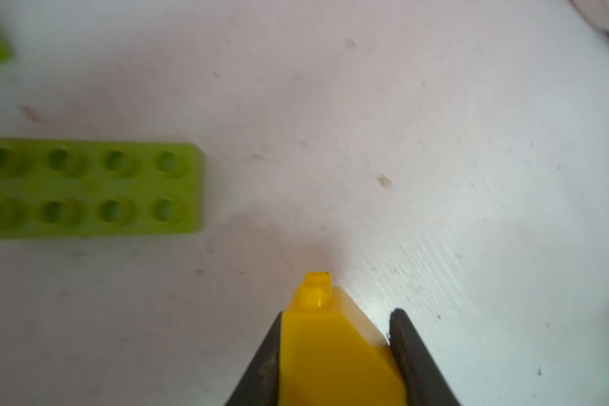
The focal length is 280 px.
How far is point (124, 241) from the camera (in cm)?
11.3
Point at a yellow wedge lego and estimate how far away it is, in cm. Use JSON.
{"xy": [337, 368], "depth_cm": 6.7}
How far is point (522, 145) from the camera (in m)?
0.17
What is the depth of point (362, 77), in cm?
14.8
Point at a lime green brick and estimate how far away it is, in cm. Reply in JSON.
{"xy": [87, 187], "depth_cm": 9.6}
